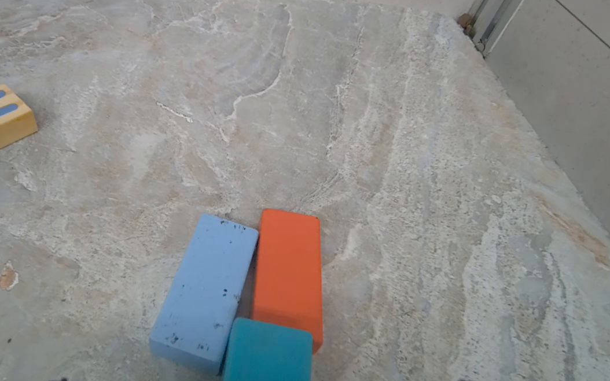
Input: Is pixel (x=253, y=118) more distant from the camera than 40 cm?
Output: nope
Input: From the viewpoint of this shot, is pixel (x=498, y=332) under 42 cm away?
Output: yep
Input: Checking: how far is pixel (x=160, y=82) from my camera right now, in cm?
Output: 25.6 cm
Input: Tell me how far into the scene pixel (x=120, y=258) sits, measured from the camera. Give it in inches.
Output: 6.9 in
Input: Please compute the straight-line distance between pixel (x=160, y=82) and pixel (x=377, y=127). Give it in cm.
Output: 15.6 cm
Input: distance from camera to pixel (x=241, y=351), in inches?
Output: 5.4 in
